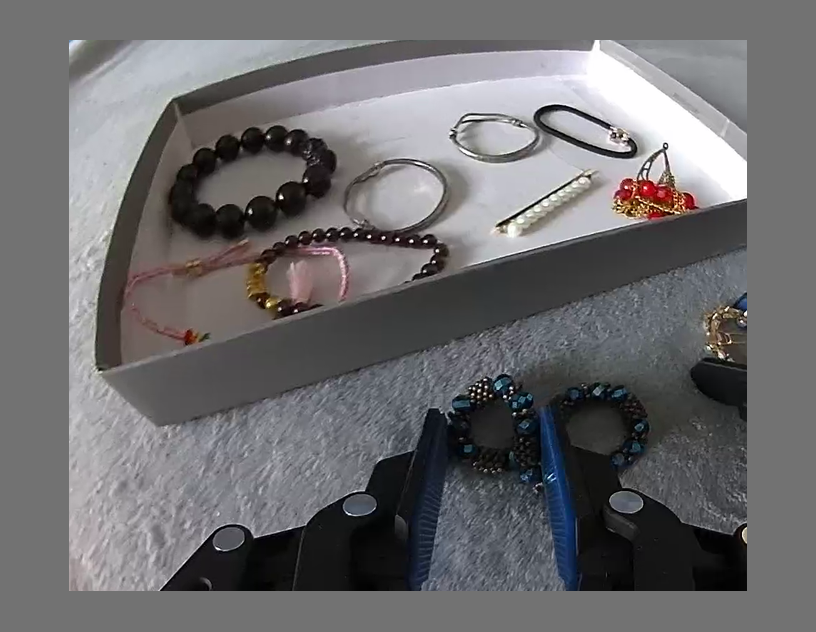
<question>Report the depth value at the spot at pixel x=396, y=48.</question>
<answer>Somewhere near 9.1 in.</answer>
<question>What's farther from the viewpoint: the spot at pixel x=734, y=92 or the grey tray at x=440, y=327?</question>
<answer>The spot at pixel x=734, y=92, I'd say.</answer>
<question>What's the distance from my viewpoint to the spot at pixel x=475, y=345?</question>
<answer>Roughly 5.6 in from the viewpoint.</answer>
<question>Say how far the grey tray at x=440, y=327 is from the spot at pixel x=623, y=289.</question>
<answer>~3.0 in</answer>
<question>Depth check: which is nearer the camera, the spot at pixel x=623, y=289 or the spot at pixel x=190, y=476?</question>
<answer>Should be the spot at pixel x=190, y=476.</answer>
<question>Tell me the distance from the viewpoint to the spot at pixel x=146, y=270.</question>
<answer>About 5.9 in from the camera.</answer>
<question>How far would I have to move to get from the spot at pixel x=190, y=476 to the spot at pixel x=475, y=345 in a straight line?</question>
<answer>I'd say 4.0 in.</answer>
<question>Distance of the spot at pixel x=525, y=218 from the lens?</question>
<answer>6.8 in or so.</answer>
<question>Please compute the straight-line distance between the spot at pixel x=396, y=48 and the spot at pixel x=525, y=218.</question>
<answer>It's about 5.7 in.</answer>
